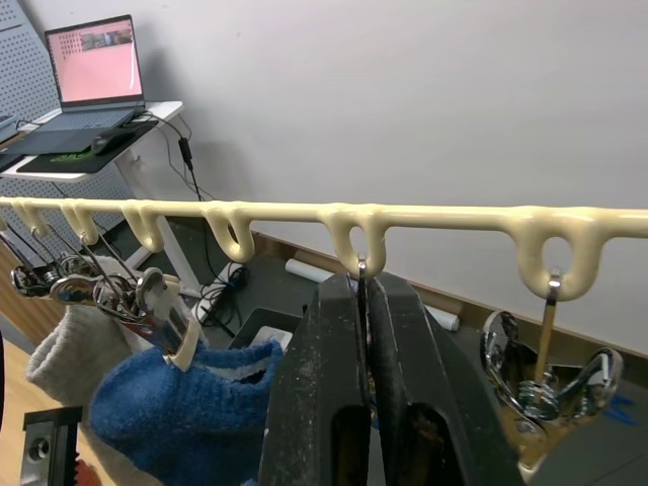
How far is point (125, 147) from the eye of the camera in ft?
3.02

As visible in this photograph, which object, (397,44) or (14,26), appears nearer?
(397,44)

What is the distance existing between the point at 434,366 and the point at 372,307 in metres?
0.02

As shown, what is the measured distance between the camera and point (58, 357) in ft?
0.52

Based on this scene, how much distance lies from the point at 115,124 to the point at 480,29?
836 mm

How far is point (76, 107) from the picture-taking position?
1102 millimetres

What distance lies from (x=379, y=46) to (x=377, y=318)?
0.79m

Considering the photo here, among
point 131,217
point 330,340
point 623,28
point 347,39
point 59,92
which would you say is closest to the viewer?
point 330,340

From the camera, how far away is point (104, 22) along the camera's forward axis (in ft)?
3.12

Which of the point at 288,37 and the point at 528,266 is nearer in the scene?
the point at 528,266

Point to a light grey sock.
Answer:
[70,339]

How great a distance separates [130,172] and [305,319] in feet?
3.33

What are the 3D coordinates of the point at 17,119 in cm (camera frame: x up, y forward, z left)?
(34.0, 108.8, 86.1)

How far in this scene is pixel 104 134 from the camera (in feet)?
2.95

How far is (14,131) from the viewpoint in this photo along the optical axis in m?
1.04

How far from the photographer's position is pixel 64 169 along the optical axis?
862 mm

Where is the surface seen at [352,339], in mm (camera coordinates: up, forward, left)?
(-17, 70, -5)

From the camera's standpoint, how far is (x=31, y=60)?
3.788ft
